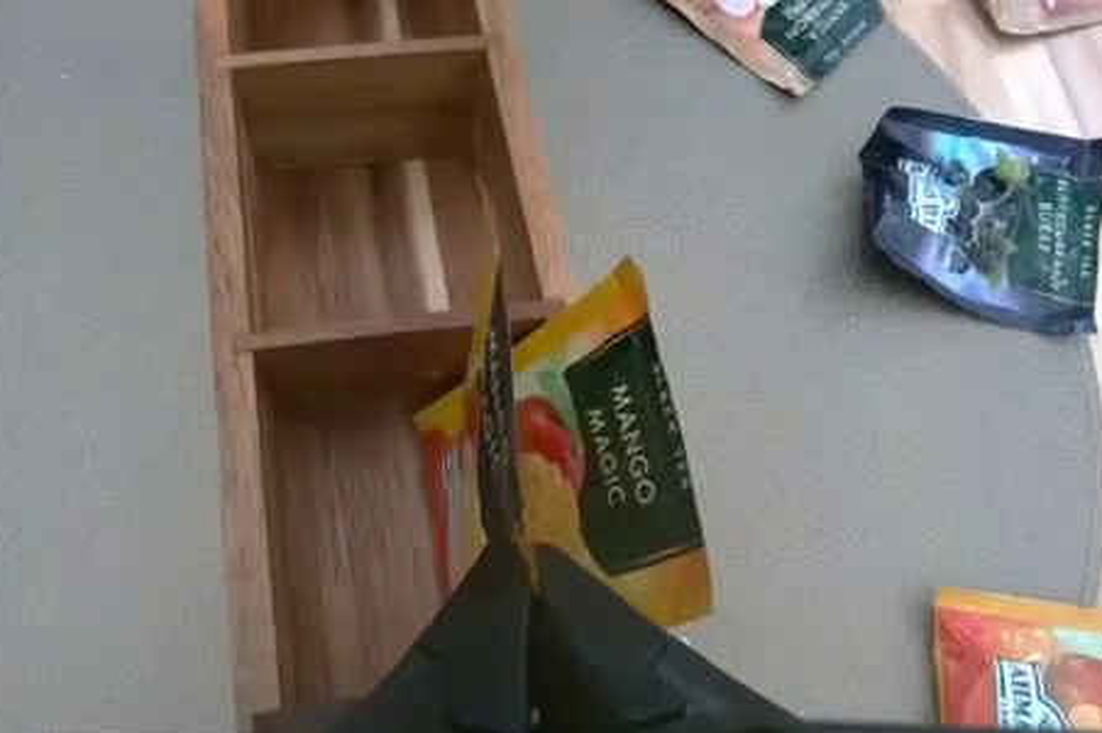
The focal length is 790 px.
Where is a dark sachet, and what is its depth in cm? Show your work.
Location: (990, 221)
Edges: (866, 203), (1098, 239)
Span in pixels = √((1098 − 866)² + (239 − 203)²) = 235 px
Real span ≈ 7.1 cm
Depth = focal length × real span / span in pixels = 790 × 7.1 / 235 = 23.9 cm
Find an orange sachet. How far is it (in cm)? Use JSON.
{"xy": [612, 458], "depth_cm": 13.8}
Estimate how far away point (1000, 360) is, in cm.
23.1
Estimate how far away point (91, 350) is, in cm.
21.4
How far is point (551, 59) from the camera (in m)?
0.261
